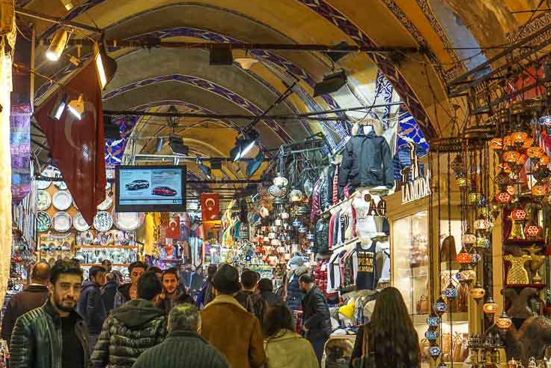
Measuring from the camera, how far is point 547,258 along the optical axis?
9.96m

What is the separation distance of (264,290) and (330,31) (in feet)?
14.3

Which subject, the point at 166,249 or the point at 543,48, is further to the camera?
the point at 166,249

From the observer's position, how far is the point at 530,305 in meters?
9.39

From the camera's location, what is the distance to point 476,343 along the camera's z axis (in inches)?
340

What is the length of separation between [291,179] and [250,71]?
2674mm

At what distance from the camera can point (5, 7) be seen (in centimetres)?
706

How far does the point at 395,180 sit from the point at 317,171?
13.5 feet

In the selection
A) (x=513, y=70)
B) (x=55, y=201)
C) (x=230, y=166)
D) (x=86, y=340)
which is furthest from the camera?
(x=230, y=166)

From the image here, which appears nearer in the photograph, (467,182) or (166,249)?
(467,182)

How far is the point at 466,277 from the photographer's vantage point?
31.2 feet

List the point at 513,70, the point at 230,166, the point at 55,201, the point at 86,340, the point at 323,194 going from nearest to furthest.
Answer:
the point at 86,340
the point at 513,70
the point at 323,194
the point at 55,201
the point at 230,166

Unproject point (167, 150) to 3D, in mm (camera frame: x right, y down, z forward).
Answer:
(-3055, -951, 31001)

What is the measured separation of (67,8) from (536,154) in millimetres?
5531

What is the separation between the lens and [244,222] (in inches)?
1165

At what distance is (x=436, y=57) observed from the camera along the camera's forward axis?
1279 cm

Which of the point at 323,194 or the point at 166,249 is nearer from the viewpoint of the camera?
the point at 323,194

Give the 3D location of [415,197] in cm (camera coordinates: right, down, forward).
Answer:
(169, 16, 1334)

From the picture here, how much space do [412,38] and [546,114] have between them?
13.7 feet

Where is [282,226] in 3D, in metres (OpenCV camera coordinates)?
(0.14, 0.83, 21.41)

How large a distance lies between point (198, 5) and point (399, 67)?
4124 mm

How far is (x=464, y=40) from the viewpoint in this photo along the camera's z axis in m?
11.9

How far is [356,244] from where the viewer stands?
54.3ft
